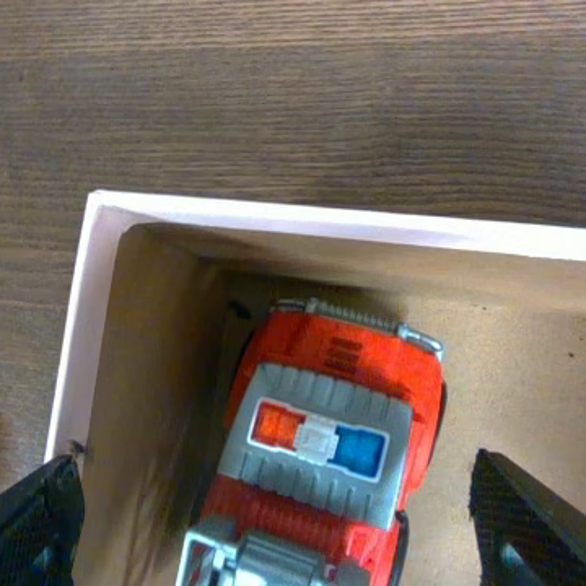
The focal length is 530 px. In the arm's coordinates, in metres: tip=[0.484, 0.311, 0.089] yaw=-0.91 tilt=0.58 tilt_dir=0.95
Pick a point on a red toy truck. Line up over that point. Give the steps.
Red toy truck: at (337, 389)
Spot straight below the gripper: (281, 459)
Gap right in the picture ≈ 0.012 m
Gap up in the picture ≈ 0.016 m
Picture right, in the arm's axes = (cos(yaw), sin(yaw)) = (cos(-0.91), sin(-0.91)) = (0.614, -0.790)
Picture up, in the arm's axes = (-sin(yaw), cos(yaw)) = (0.790, 0.614)
Move = gap right * picture right + gap up * picture up = 0.012 * (0.614, -0.790) + 0.016 * (0.790, 0.614) = (0.020, 0.000) m
Goal = tip + move = (0.484, 0.311) + (0.020, 0.000) = (0.504, 0.311) m
Distance to move = sqrt(0.020^2 + 0.000^2) = 0.02000 m
Lined up before the move (within 0.02 m)? 0.02000 >= 0.02, so no
